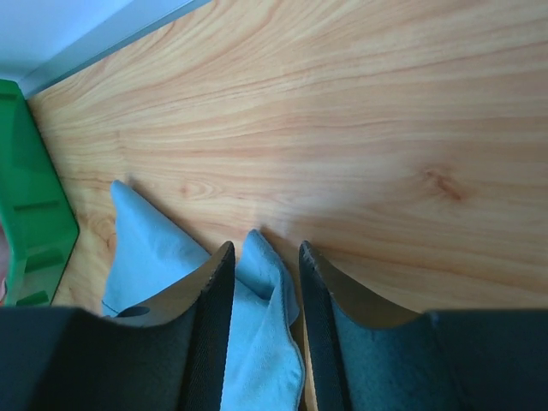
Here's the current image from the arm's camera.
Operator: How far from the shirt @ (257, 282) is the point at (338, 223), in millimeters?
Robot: 56 mm
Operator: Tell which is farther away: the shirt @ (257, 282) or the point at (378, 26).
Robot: The shirt @ (257, 282)
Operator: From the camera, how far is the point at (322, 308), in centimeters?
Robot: 8.4 cm
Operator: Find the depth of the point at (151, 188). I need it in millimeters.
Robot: 234 mm
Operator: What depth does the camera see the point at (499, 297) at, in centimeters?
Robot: 10.3 cm
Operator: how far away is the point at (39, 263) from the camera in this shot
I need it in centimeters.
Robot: 34.4 cm
